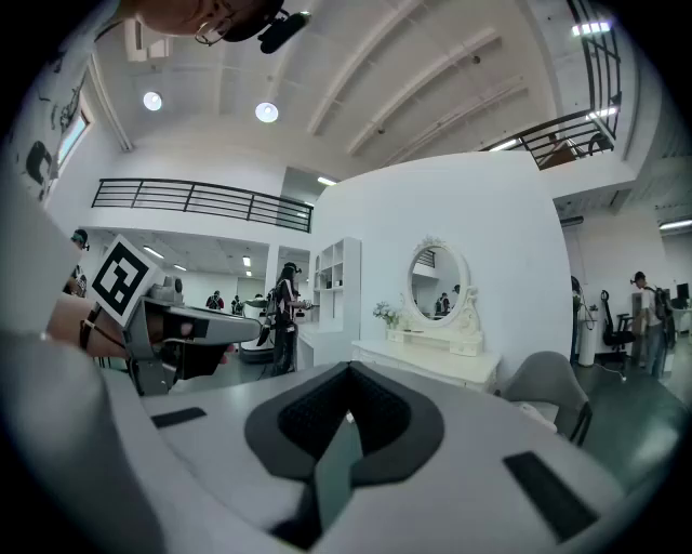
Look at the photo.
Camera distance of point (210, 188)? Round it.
Roughly 2.9 m from the viewpoint.
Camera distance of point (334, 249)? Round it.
Roughly 2.1 m from the viewpoint.
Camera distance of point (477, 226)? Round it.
Roughly 0.9 m from the viewpoint.
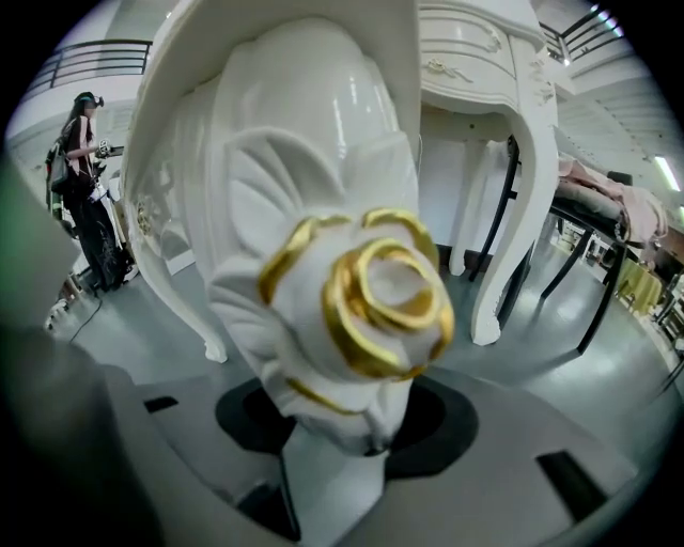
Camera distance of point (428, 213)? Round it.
Roughly 0.7 m from the viewpoint.
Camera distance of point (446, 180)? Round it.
Roughly 0.6 m from the viewpoint.
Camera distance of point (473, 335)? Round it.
Roughly 0.4 m from the viewpoint.
